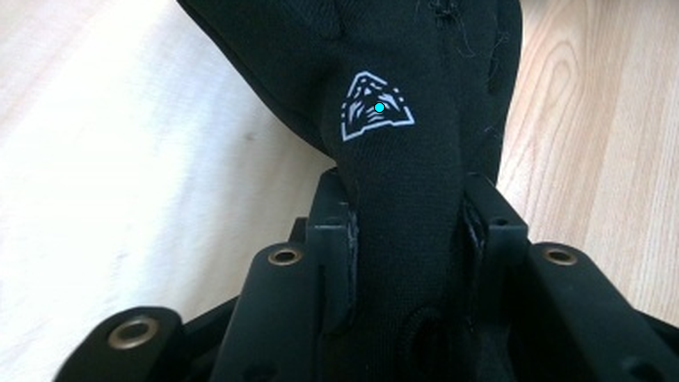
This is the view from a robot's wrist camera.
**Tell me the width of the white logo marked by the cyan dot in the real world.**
0.6 inches

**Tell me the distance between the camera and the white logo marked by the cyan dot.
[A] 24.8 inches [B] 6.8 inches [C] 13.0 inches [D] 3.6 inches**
D

